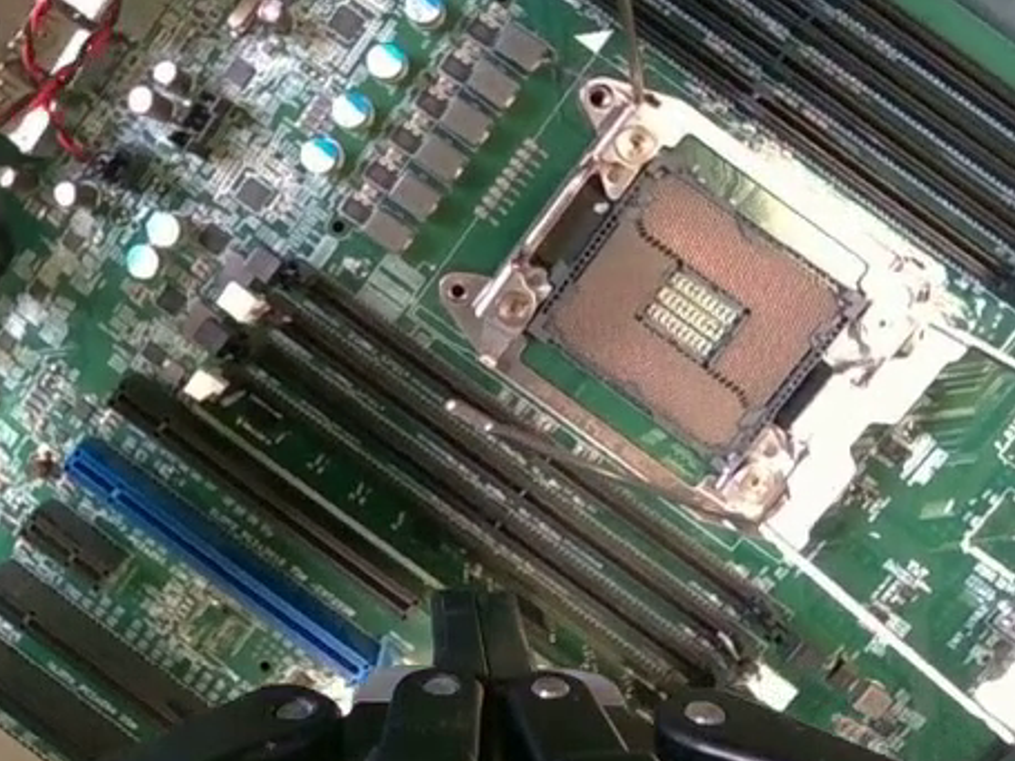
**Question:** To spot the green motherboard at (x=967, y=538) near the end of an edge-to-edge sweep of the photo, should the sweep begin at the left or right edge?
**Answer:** left

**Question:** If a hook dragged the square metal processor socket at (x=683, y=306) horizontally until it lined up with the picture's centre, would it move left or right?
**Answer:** left

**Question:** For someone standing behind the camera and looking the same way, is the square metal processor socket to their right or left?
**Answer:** right

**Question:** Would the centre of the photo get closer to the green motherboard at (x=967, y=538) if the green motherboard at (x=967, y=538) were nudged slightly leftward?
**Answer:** yes

